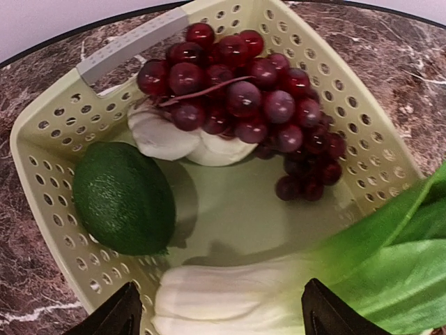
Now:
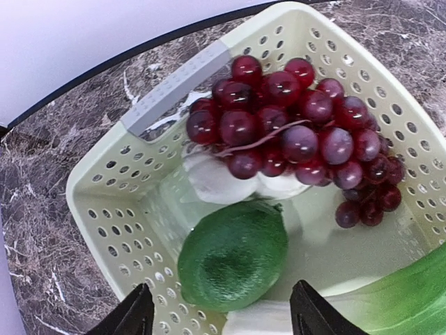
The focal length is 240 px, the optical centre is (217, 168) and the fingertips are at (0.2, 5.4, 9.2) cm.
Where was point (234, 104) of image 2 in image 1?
[185, 60]
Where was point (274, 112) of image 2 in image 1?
[222, 69]
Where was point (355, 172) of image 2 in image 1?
[296, 134]
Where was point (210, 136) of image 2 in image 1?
[159, 86]
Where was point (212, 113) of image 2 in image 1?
[163, 66]
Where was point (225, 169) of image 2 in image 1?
[169, 125]
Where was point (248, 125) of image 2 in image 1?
[196, 77]
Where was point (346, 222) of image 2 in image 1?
[285, 194]
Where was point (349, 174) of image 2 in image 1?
[289, 137]
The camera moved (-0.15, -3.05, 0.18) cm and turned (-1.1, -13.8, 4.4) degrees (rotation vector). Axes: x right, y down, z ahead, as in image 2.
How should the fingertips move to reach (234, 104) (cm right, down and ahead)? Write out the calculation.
In image 1: (185, 60)
Lens distortion: too large to triangulate
Depth ≈ 13.1 cm
Right of the camera = (x − centre x) × depth / focal length = (234 − 217) × 13.1 / 240 = 0.9 cm
Down from the camera = (y − centre y) × depth / focal length = (104 − 168) × 13.1 / 240 = -3.5 cm
From the fingertips = (right, down, depth) − fingertips = (0.9, -3.5, 13.1) − (0.2, 5.4, 9.2) = (0.7, -8.9, 3.9) cm
Is that point where the fingertips would close? no
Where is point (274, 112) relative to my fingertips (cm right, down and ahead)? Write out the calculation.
In image 1: (222, 69)
Lens distortion: too large to triangulate
Depth ≈ 12.3 cm
Right of the camera ≈ 3.1 cm
Down from the camera ≈ -3.0 cm
From the fingertips = (right, down, depth) − fingertips = (3.1, -3.0, 12.3) − (0.2, 5.4, 9.2) = (2.9, -8.4, 3.1) cm
Is that point where the fingertips would close? no
